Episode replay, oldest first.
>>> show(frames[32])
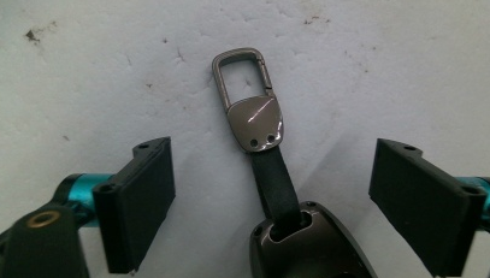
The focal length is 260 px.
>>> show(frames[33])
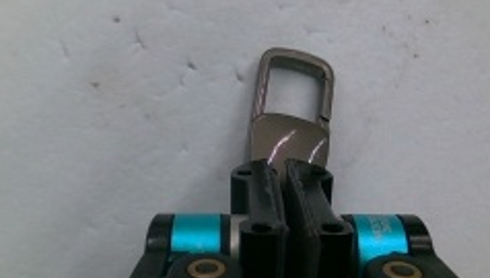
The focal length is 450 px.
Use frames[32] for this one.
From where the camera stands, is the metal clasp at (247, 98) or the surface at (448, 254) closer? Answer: the surface at (448, 254)
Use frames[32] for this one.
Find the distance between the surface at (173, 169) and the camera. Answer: 10.3cm
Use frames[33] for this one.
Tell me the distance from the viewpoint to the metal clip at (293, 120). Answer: 10.2cm
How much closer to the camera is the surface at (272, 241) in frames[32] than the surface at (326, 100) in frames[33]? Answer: 4.1cm
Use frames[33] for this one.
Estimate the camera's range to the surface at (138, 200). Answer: 11.8cm
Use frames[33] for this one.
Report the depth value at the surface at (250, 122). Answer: 11.8cm
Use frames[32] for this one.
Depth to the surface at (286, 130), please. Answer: 10.8cm
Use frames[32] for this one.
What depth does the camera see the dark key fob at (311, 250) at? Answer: 8.4cm
